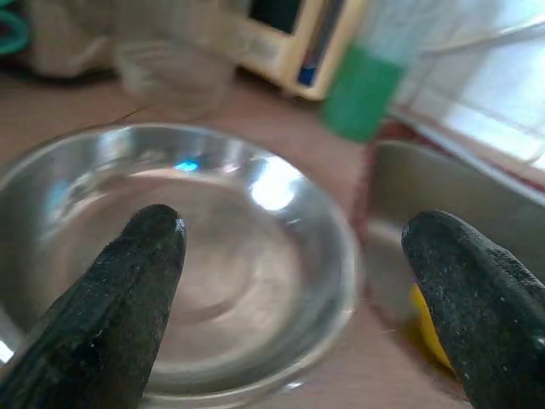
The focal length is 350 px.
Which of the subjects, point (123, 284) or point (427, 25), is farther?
point (427, 25)

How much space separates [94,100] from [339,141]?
211 mm

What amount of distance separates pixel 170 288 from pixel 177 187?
0.13 m

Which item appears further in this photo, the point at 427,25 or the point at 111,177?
the point at 427,25

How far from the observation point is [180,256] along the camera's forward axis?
3.60 inches

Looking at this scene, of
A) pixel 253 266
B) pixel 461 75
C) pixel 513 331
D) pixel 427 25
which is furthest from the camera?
pixel 461 75

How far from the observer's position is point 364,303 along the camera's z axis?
0.19m

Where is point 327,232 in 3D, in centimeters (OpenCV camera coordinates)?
(2.8, 1.4, 19.3)

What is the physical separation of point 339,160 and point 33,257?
23.4 cm

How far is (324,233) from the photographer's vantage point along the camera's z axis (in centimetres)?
19.3

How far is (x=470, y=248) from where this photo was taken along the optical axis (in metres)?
0.08

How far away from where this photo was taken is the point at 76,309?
59mm

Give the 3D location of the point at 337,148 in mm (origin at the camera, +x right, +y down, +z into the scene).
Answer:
(57, -54, 319)

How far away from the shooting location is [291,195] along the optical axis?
0.697ft

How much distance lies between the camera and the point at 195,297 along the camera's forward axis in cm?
16.1

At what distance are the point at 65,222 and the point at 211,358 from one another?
0.10 m

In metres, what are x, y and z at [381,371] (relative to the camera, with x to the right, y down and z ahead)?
(0.050, 0.078, 0.164)

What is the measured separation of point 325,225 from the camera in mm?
195

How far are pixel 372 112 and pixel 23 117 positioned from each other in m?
0.28

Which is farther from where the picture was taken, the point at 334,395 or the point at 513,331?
the point at 334,395

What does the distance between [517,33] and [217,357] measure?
48.2cm

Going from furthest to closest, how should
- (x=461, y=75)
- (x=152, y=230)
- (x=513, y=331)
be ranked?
(x=461, y=75) → (x=152, y=230) → (x=513, y=331)

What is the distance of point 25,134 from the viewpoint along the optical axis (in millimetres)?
202
